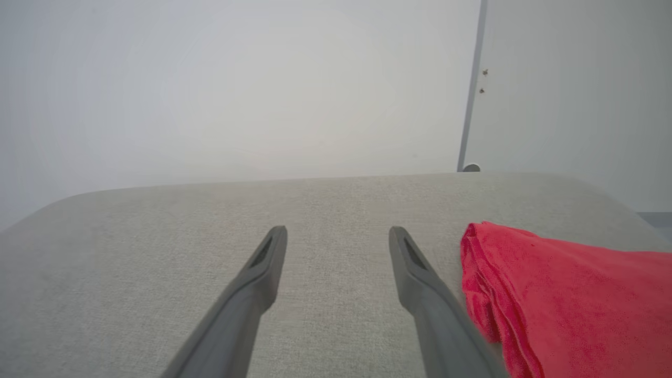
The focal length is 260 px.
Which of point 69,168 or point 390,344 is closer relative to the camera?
point 390,344

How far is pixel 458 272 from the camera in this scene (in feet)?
0.80

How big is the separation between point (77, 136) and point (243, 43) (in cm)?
56.7

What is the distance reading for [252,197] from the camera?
0.43 m

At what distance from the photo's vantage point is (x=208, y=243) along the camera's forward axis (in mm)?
326

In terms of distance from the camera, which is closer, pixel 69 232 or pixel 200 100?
pixel 69 232

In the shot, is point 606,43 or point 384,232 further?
point 606,43

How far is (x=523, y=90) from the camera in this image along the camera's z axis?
1.784ft

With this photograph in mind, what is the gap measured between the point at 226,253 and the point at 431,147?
1.642 feet

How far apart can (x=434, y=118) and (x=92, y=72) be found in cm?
80.7

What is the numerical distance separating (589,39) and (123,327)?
83.2 centimetres

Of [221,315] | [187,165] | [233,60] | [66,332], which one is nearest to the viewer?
[221,315]

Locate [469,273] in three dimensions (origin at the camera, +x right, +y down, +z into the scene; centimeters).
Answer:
(11.4, 5.7, 22.3)

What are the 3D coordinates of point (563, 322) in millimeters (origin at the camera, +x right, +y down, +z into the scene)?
(146, 74, 163)

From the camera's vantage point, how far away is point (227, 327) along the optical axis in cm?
6.5

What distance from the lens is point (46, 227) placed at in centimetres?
46.5

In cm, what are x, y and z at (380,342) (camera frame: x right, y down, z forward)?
(3.3, 10.3, 19.8)

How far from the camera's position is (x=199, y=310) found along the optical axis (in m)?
0.24

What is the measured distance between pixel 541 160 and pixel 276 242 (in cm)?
73.6

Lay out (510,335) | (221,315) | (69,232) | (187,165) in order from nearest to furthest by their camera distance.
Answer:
(221,315), (510,335), (69,232), (187,165)

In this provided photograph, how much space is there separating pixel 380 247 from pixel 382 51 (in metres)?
0.43

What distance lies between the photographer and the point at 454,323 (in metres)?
0.07

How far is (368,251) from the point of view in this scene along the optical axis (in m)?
0.28
